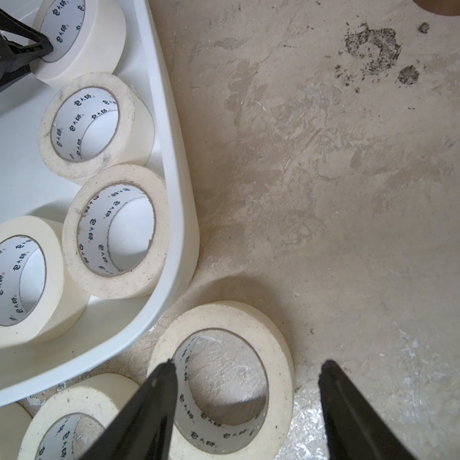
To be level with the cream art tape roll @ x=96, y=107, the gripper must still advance 26.0 centimeters.
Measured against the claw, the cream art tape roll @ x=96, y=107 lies left.
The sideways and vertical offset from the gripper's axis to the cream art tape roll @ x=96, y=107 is 17.2 centimeters left and 7.2 centimeters up.
